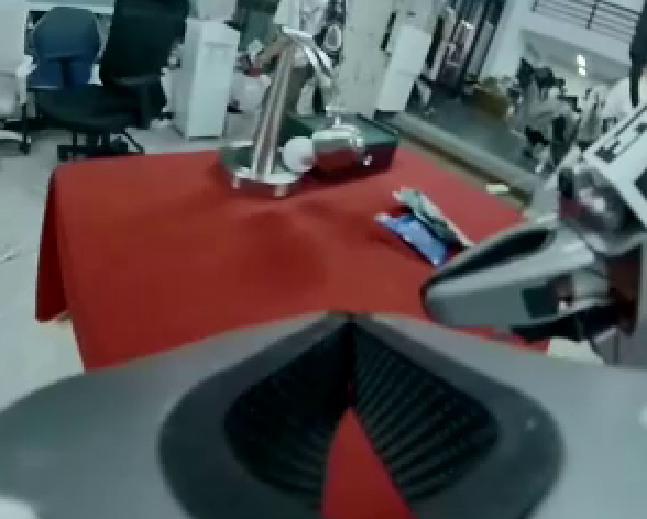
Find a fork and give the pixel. no fork visible
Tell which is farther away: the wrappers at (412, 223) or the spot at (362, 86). the spot at (362, 86)
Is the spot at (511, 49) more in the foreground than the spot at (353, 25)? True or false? false
